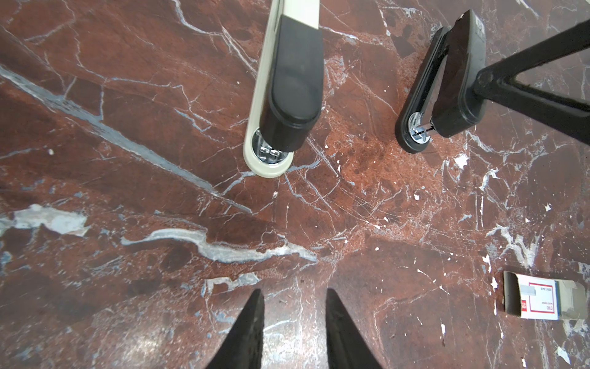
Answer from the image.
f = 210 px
Does reaching the box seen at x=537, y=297 mean moving the hand left or right?

right

What advance is still needed to bring the fingertips level with the box? Roughly is fine.

80 mm

